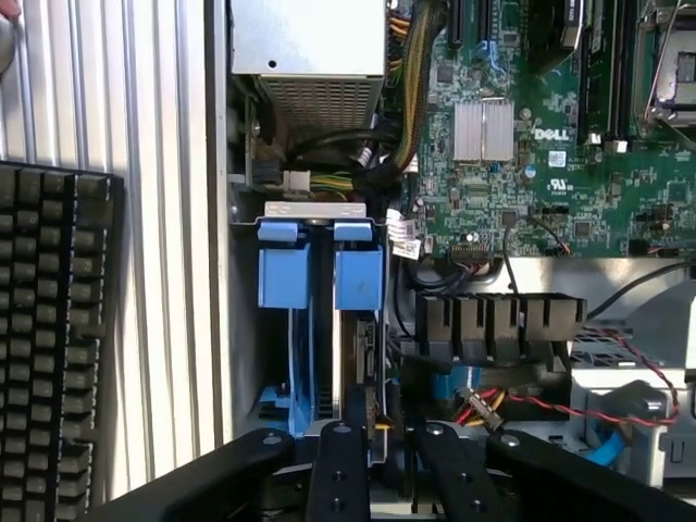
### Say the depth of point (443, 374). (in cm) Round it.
25 centimetres

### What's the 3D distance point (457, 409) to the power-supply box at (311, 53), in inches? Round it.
8 inches

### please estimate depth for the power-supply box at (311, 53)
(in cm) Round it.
17 centimetres

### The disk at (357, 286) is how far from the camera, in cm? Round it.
19 centimetres

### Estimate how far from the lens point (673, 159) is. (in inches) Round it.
13 inches

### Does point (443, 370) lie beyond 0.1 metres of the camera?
yes

